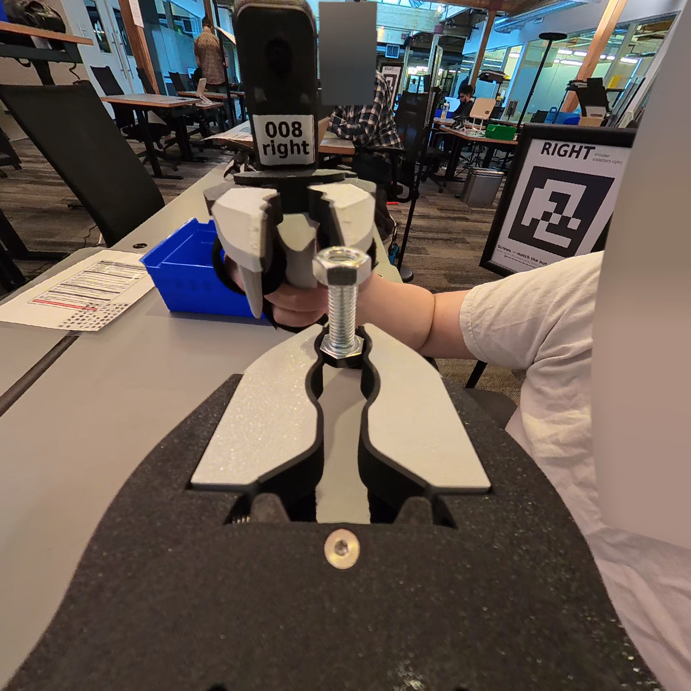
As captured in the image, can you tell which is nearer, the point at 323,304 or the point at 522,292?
the point at 323,304

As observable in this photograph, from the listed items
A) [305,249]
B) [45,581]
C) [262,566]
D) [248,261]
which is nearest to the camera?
[262,566]

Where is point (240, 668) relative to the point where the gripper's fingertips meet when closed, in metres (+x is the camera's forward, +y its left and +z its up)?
(-0.107, 0.013, -0.050)

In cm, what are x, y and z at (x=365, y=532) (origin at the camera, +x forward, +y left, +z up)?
(5.2, -0.4, -3.3)

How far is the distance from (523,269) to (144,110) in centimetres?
468.4

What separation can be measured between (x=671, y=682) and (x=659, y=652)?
14 mm

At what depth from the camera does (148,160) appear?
3995 millimetres

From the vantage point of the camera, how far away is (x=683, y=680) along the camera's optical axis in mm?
187

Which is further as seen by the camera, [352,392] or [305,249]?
[352,392]

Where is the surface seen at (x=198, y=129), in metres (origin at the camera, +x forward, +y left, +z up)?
(4.955, 2.513, 3.693)

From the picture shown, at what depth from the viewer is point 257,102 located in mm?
178

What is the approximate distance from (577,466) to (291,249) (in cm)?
30.9

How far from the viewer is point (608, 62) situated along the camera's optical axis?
488.6 centimetres

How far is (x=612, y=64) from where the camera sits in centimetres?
480.5

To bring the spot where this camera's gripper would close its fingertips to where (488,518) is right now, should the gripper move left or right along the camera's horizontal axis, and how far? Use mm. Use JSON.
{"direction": "right", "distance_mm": 30}

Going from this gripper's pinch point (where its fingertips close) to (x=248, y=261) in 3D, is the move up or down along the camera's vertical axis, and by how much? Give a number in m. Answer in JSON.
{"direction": "up", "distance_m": 0.022}

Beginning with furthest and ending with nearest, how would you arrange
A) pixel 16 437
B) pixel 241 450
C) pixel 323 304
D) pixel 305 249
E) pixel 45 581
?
pixel 16 437 > pixel 45 581 > pixel 323 304 > pixel 305 249 > pixel 241 450

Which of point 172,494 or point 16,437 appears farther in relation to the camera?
point 16,437

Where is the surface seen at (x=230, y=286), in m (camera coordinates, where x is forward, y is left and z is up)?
(0.202, 0.080, 0.041)

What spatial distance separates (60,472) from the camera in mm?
307

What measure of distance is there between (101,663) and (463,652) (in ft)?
0.16

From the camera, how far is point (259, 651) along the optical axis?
39 millimetres

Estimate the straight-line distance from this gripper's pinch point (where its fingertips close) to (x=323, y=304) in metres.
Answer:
0.08

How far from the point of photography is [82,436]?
1.115ft

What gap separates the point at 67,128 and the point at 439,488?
140.4 cm

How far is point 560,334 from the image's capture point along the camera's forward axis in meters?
0.29

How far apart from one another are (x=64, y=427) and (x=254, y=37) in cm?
43.2
